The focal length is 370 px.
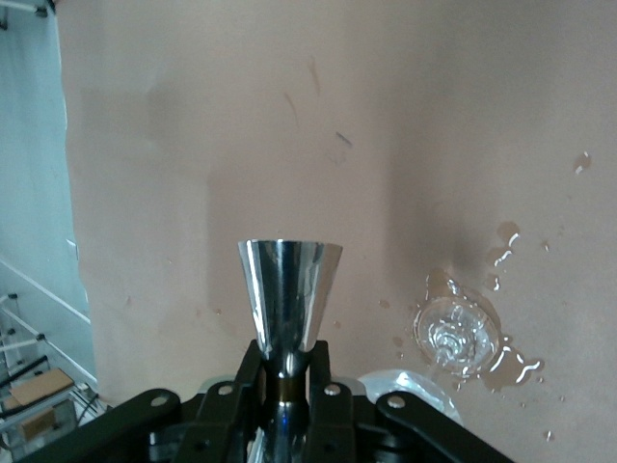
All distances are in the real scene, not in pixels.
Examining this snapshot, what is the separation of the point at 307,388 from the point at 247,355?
2.7cm

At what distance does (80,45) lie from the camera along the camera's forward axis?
51.7 centimetres

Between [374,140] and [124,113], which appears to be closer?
[374,140]

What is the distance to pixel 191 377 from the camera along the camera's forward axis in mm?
542

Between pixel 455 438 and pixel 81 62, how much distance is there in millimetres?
636

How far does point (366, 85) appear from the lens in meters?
0.306

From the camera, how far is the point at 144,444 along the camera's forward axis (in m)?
0.104

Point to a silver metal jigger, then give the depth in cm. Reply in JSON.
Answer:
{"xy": [290, 290], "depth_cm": 12.7}

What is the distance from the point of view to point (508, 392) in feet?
0.969

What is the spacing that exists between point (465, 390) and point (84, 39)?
2.056ft

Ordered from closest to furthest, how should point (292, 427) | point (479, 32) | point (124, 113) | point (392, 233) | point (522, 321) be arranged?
1. point (292, 427)
2. point (479, 32)
3. point (522, 321)
4. point (392, 233)
5. point (124, 113)

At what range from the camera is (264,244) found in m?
0.127

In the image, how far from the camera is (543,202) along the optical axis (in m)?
0.255

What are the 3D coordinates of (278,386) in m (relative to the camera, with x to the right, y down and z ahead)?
(-0.012, 0.053, 0.132)

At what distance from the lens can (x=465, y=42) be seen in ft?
0.854

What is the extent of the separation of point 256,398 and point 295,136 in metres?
0.267

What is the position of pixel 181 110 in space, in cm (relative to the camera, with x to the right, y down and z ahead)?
(-15.1, -14.5, 43.2)

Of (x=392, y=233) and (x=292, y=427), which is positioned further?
(x=392, y=233)
